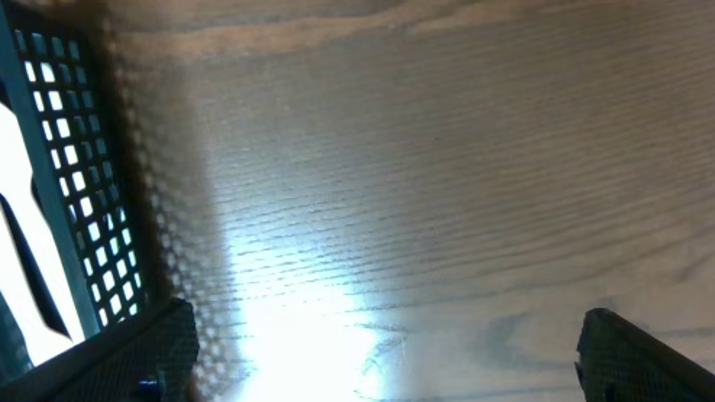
> How far must the jaws travel forward to reach the level of the black basket near x=3, y=54, in mm? Tell me briefly.
Looks like 102 millimetres.
> Robot, how far up or down in your own frame do you need to shift to line up with the black basket near x=3, y=54, in mm? Tell me briefly.
Estimate: 38 millimetres up.
> Please report the left/right offset of the black basket near x=3, y=54 from the gripper. Report lengths in mm. Answer in a sentence.
It's 142 millimetres left.
